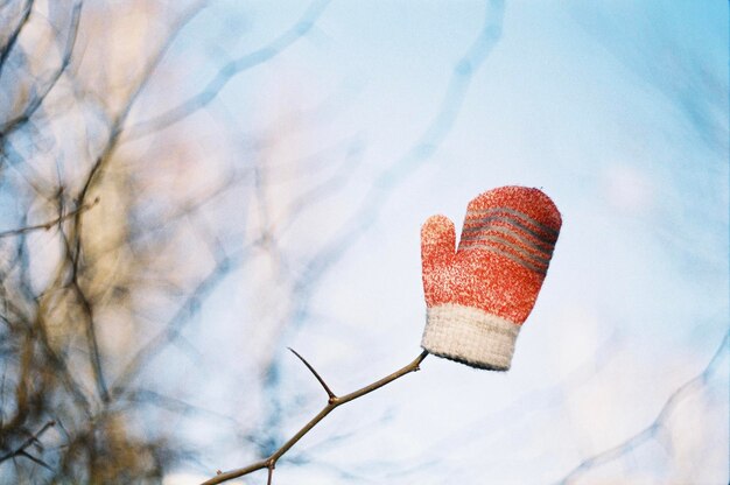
[request] From where the camera is, is the mitten thumb the more distant one compared to the thorn on branch near (x=316, y=375)? Write 1 for yes and 0 for no.
[reply] 1
[request] Camera-to-point (x=451, y=311) range? Tell me briefly.
[reply] Somewhere near 89.5 cm.
[request] Which is further into the scene, point (x=25, y=385) or point (x=532, y=231)? Tell me briefly.
[reply] Point (x=25, y=385), I'd say.
[request] Range to the mitten ribbed cuff near (x=470, y=336)? Tell me briefly.
[reply] The mitten ribbed cuff near (x=470, y=336) sits about 88.6 cm away.
